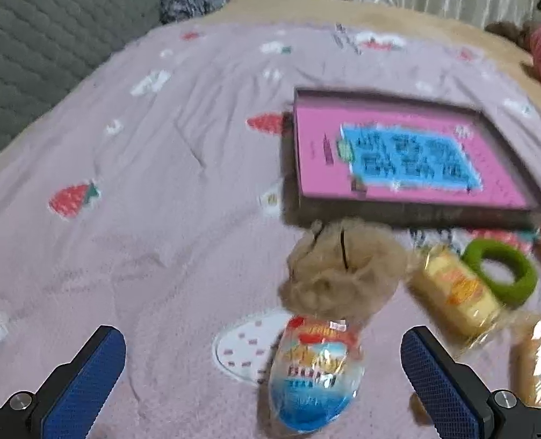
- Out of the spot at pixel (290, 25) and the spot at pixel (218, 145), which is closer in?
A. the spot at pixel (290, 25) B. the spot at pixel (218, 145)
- B
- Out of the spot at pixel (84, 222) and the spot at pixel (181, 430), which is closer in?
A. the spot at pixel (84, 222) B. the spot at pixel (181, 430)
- B
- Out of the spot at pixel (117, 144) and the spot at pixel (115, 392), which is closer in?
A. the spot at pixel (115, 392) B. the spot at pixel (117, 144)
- A
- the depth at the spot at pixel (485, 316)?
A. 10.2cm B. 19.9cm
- B
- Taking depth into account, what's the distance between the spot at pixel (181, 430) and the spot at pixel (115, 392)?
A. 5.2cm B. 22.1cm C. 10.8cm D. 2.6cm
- A
